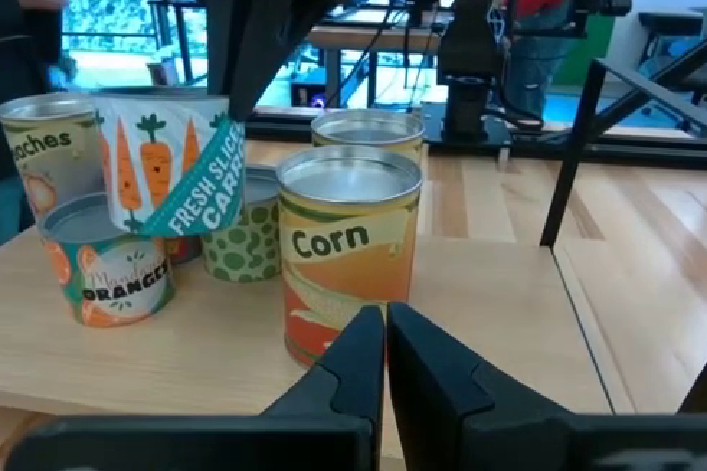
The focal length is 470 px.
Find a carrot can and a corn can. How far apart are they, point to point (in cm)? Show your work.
Carrot can: at (164, 167), depth ≈ 18.5 cm
Corn can: at (349, 252), depth ≈ 19.8 cm
Gap in the image plane ≈ 8.1 cm
Depth gap = 19.8 − 18.5 = 1.3 cm
Total distance = √(gap in the image plane² + depth gap²) = √(8.1² + 1.3²) = 8.2 cm
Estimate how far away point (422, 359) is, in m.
0.08
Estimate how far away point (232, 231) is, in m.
0.29
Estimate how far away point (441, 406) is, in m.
0.07
